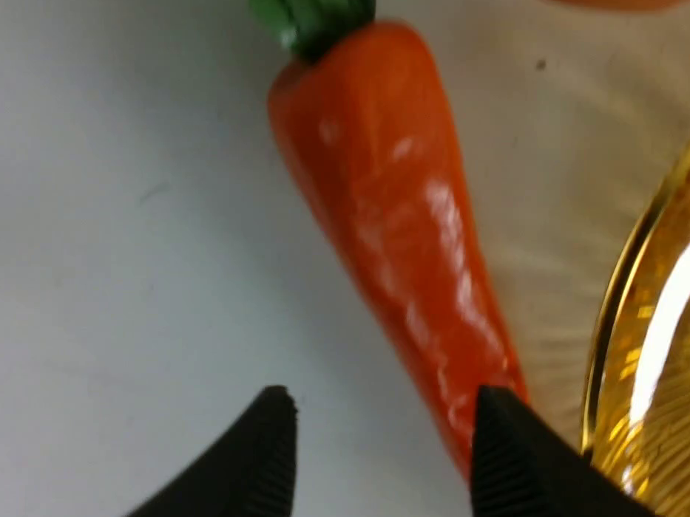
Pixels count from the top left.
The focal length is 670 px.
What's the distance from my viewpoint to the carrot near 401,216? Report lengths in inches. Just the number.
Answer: 5.6
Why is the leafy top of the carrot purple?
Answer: It's green, not purple.
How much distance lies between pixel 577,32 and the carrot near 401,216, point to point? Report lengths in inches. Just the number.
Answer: 3.1
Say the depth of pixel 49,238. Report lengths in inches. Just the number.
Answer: 6.6
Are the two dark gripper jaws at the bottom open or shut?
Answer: The jaws are open, with a gap between them.
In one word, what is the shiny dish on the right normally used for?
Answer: Serving
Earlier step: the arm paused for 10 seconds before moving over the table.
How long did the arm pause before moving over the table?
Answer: 10 seconds
